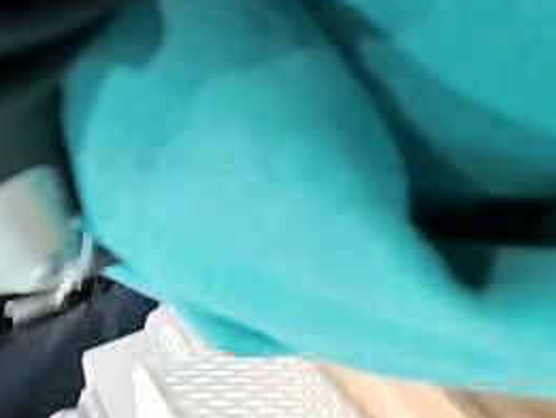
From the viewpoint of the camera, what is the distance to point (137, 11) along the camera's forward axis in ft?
0.23

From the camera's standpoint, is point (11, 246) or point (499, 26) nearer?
point (499, 26)

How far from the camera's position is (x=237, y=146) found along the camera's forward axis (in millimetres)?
72

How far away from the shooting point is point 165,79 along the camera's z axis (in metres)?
0.07

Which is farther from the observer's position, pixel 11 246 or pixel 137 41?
pixel 11 246

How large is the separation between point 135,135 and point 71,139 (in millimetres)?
13

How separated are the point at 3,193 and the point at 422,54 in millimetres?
62

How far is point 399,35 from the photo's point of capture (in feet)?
0.22

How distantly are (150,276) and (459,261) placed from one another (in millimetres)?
48

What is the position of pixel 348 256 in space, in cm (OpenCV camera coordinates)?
(0.8, 0.5, 7.5)

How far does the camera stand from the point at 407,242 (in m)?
0.07

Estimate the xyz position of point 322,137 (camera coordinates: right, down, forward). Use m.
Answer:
(0.005, -0.008, 0.069)

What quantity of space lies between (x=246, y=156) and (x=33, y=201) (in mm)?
41

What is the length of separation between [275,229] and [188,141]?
1.5 cm

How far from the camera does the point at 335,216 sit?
72 millimetres

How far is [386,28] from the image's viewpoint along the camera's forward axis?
67 millimetres

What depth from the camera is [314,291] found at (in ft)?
0.27

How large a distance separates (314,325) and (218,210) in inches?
0.94

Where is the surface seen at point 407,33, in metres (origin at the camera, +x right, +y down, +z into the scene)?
(0.014, -0.019, 0.068)

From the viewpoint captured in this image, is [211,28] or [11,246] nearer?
[211,28]

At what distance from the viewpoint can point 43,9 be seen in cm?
6.4
